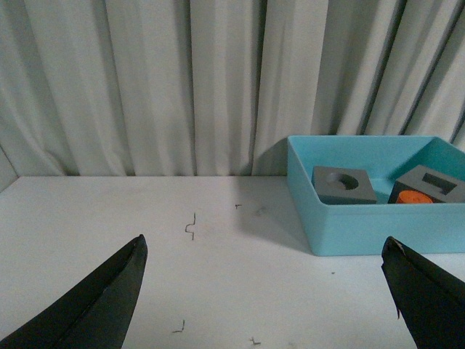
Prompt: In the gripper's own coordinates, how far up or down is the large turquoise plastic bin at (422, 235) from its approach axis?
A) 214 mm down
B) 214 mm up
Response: A

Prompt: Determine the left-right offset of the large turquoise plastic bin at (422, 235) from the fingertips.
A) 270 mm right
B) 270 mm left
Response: A

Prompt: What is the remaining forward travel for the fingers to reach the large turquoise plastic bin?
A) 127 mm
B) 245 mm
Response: B

